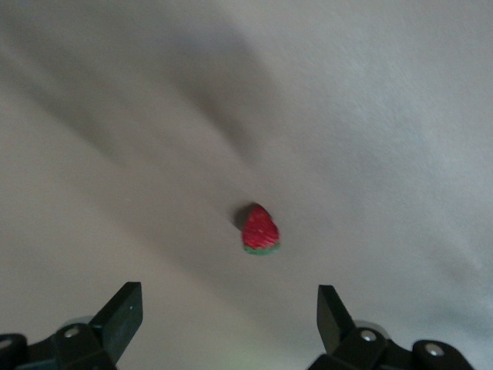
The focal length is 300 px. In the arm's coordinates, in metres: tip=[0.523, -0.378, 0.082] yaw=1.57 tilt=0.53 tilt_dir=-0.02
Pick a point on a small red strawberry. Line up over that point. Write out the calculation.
Small red strawberry: at (260, 238)
Spot straight below the gripper: (236, 200)
Gap right in the image: about 0.019 m
Gap up in the image: about -0.018 m
Image right, in the arm's axes = (cos(yaw), sin(yaw)) = (cos(1.57), sin(1.57)) = (0.001, 1.000)
Image up, in the arm's axes = (-sin(yaw), cos(yaw)) = (-1.000, 0.001)
Move = gap right * image right + gap up * image up = 0.019 * (0.001, 1.000) + (-0.018) * (-1.000, 0.001) = (0.018, 0.019) m
Target = tip + move = (0.523, -0.378) + (0.018, 0.019) = (0.541, -0.359) m
Distance to move = sqrt(0.018^2 + 0.019^2) = 0.026 m
Lined up before the move (within 0.02 m)? 0.026 >= 0.02, so no
